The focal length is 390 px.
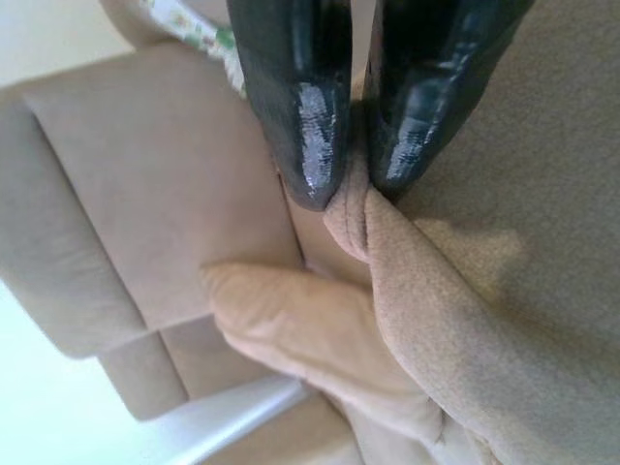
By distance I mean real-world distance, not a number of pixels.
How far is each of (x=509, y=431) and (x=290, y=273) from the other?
0.691m

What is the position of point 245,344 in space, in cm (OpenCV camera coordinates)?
(-14.1, 22.8, 84.6)

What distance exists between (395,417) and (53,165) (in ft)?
2.585

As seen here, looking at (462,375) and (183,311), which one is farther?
(183,311)

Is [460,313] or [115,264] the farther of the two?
[115,264]

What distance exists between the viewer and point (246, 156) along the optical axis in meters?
0.824

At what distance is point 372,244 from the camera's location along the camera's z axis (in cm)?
8.8

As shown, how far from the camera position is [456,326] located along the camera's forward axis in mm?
85

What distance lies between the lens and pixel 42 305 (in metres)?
0.840

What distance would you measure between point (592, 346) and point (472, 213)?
0.041 metres

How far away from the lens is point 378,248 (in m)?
0.087

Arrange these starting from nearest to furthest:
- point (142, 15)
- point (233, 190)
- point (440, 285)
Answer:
1. point (440, 285)
2. point (142, 15)
3. point (233, 190)

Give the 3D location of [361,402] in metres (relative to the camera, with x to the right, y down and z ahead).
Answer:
(0.085, 0.273, 0.650)

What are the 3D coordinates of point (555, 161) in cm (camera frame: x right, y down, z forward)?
(6.0, -1.9, 9.5)

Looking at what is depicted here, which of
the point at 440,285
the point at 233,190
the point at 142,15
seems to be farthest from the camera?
the point at 233,190

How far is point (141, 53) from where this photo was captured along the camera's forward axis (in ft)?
2.414

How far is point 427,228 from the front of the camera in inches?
3.89

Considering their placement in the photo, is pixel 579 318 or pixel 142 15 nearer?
pixel 579 318

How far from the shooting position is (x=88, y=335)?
0.885m

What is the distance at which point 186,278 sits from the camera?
2.922ft

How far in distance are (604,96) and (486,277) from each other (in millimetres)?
51

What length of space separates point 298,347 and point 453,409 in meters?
0.633
